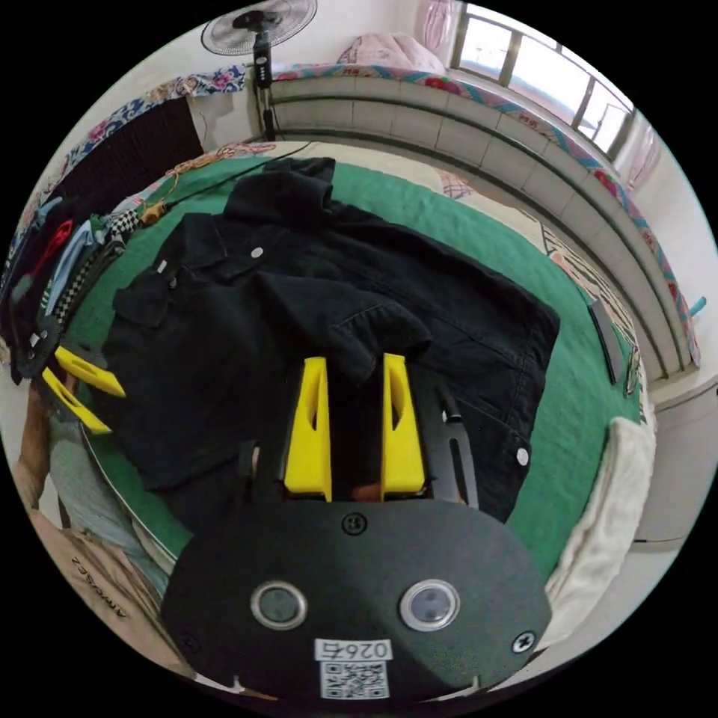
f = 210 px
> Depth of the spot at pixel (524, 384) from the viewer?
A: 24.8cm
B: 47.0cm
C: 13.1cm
A
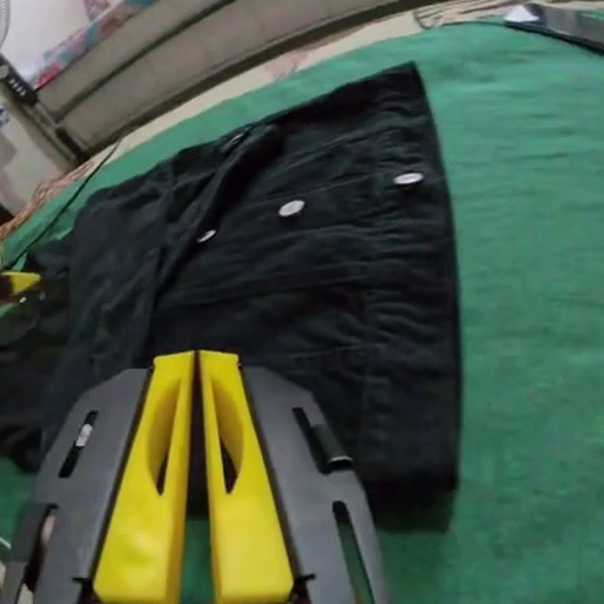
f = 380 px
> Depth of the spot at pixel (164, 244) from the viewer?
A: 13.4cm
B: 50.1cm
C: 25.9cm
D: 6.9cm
B
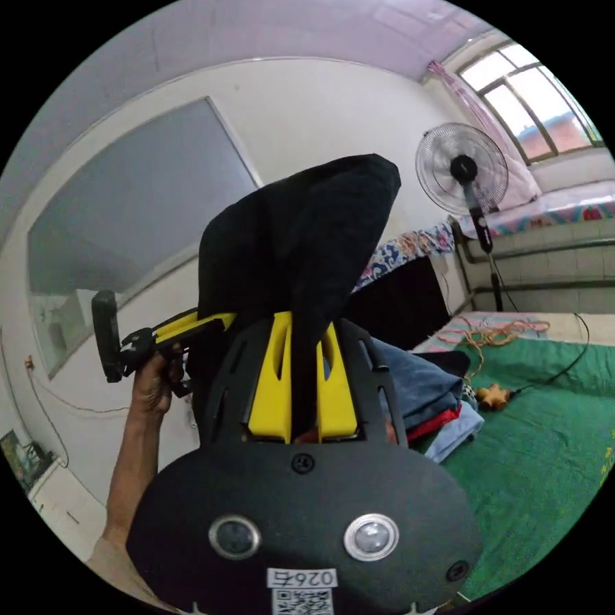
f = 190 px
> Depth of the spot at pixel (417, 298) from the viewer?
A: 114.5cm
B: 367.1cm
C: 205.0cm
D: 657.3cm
A
